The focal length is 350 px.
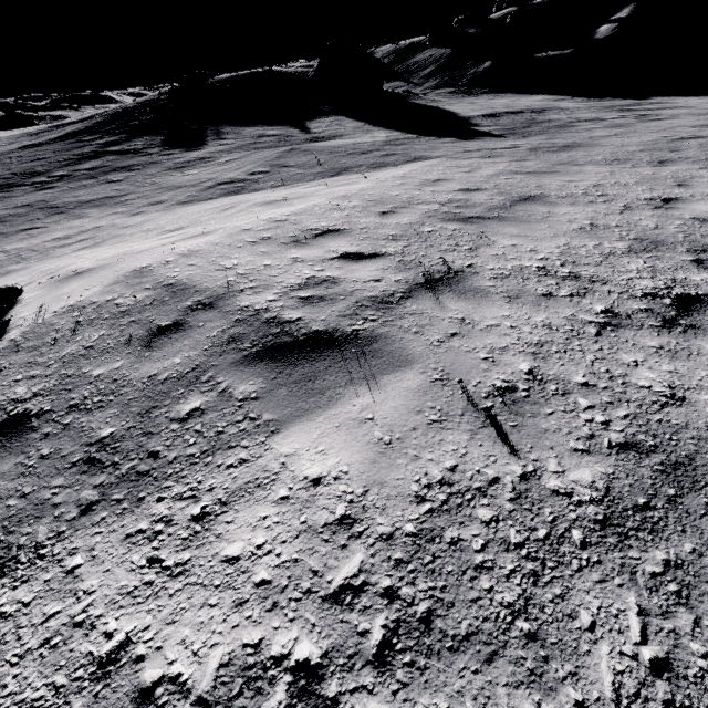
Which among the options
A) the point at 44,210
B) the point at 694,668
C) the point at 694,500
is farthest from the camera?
the point at 44,210

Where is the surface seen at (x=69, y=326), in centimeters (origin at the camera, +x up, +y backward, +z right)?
(26, -346, -278)

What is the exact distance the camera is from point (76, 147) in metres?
19.8

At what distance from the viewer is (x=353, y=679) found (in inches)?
48.8

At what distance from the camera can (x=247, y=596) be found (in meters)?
1.44

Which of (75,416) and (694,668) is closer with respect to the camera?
(694,668)

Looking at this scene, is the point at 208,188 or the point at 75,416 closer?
the point at 75,416

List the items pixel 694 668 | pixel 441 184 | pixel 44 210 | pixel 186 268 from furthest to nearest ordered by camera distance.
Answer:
pixel 44 210 → pixel 441 184 → pixel 186 268 → pixel 694 668

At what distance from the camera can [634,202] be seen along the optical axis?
6.00 metres

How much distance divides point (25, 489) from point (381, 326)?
2.62 meters

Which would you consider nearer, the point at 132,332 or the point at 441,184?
the point at 132,332

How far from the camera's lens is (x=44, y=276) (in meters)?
5.60

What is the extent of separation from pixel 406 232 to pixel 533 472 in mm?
4023

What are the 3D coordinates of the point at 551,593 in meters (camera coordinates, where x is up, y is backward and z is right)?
(-0.96, -1.42, 0.79)

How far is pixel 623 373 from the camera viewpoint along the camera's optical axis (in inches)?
96.0

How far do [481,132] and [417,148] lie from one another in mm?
4633

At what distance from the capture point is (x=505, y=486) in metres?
1.79

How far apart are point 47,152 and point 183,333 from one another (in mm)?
25735

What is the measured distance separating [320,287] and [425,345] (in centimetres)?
142

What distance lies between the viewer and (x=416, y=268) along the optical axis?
4.01m

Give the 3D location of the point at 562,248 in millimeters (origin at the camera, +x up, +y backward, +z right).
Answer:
(1345, -4508, 2655)

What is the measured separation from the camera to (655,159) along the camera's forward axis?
8.91 m

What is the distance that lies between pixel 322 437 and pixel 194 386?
1.18 meters
